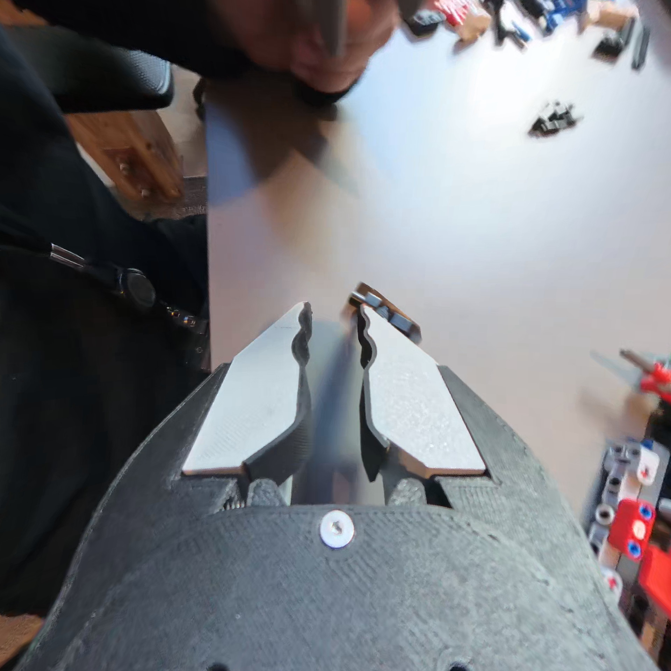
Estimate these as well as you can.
Question: In this photo, does point <162, 61> lie less than 0.11 m from the point the shot was taken from? True or false?
Answer: False

Question: Work out how far point <99, 479> is from point <620, 116>.
Answer: Looks like 0.423 m.

Question: distance camera point <201, 142>
Answer: Its depth is about 1.079 m.

Question: Which of these is closer to the viewer: point <620, 116> or point <123, 311>?
Answer: I'd say point <123, 311>.

Question: If I'm looking through this camera, how far away is point <247, 307>?
Answer: It's about 0.159 m away.

